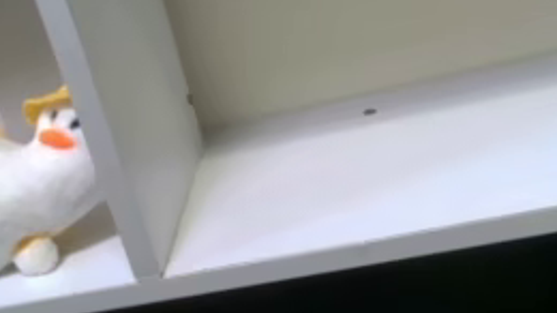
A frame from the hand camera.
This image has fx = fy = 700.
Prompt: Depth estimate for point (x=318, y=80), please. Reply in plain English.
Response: From where the picture was taken, point (x=318, y=80) is about 479 millimeters away.

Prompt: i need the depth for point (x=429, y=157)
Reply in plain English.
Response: Along the camera's viewing axis, point (x=429, y=157) is 370 millimeters out.

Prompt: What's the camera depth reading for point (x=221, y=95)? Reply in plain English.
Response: The depth at point (x=221, y=95) is 480 millimeters.

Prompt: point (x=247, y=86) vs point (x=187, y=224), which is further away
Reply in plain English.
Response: Of point (x=247, y=86) and point (x=187, y=224), the one with the larger depth is point (x=247, y=86).

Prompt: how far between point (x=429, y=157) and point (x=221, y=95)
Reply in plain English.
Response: Point (x=429, y=157) and point (x=221, y=95) sit about 165 millimeters from each other.

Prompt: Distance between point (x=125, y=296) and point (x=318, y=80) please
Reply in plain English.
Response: Point (x=125, y=296) and point (x=318, y=80) are 221 millimeters apart.

